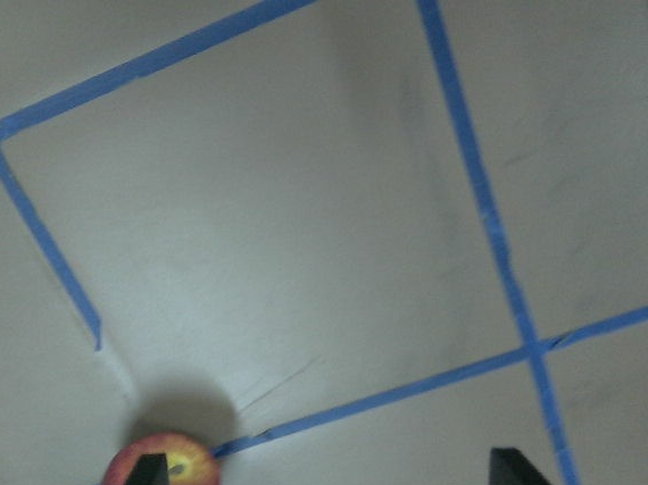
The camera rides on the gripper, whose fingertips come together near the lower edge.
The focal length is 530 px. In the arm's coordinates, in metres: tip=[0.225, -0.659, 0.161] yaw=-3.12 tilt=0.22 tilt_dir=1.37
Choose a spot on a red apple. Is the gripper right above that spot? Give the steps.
Red apple: pixel (194, 477)
Going straight down, the gripper lands at: (320, 290)
Offset right in the picture ≈ -0.075 m
Offset up in the picture ≈ -0.107 m
Picture right, in the arm's axes = (cos(yaw), sin(yaw)) = (cos(-3.12), sin(-3.12)) = (-1.000, -0.022)
Picture up, in the arm's axes = (-sin(yaw), cos(yaw)) = (0.022, -1.000)
Move = offset right × picture right + offset up × picture up = -0.075 × (-1.000, -0.022) + (-0.107) × (0.022, -1.000) = (0.073, 0.109) m
Target = tip + move = (0.225, -0.659) + (0.073, 0.109) = (0.298, -0.550) m
Distance to move = √(0.073² + 0.109²) = 0.131 m
Lined up (within 0.02 m)? 0.131 ≥ 0.02, so no
